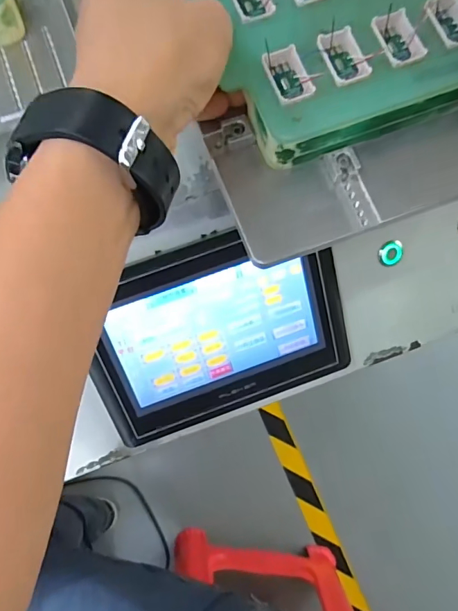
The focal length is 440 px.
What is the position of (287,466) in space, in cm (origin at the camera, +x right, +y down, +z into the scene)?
(13.8, 39.1, 102.6)

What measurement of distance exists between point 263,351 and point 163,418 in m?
0.099

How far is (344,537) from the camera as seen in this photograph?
1.187 meters

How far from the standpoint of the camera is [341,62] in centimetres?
25.5

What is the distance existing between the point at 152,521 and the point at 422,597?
70.3cm

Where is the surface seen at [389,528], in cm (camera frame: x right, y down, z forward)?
(41.9, 59.0, 111.8)

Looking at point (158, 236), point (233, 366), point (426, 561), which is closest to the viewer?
point (158, 236)

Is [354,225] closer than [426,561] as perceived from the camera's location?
Yes

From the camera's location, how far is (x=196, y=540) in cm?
90.3

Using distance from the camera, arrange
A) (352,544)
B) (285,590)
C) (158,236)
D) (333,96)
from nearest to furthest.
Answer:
1. (333,96)
2. (158,236)
3. (285,590)
4. (352,544)

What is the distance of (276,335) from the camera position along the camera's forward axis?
0.354 m

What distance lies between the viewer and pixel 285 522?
999 millimetres

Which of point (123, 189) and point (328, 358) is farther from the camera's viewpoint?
point (328, 358)

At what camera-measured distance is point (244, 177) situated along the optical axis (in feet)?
0.863

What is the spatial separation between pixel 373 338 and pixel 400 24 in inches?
8.84

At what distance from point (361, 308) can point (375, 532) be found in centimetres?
101.9

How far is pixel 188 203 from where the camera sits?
0.318 meters

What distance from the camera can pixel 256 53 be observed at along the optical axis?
248 millimetres

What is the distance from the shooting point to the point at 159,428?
356 millimetres

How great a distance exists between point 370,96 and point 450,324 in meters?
0.232

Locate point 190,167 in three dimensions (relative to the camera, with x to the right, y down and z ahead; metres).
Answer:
(-0.028, -0.097, 0.324)

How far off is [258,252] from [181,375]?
0.456ft

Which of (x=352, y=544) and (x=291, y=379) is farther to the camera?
(x=352, y=544)
